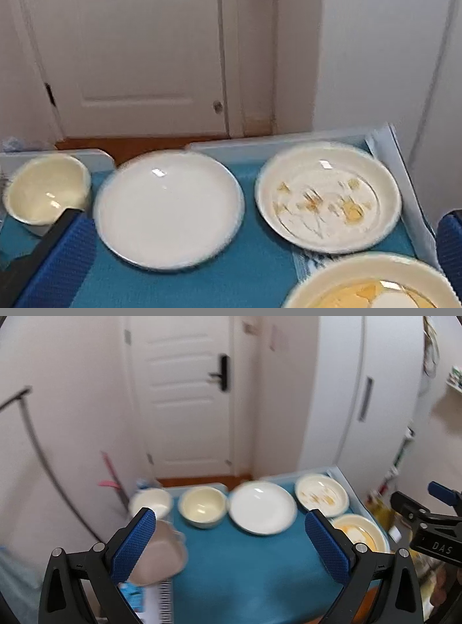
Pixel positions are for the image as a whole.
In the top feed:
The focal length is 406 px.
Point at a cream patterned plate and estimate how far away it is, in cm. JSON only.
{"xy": [326, 197], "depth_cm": 51.7}
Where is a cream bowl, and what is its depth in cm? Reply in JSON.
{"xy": [45, 194], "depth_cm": 49.9}
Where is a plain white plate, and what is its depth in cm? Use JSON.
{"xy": [168, 217], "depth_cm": 48.5}
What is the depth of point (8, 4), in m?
1.35
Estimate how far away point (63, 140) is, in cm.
176.8
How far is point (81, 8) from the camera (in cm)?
141.9
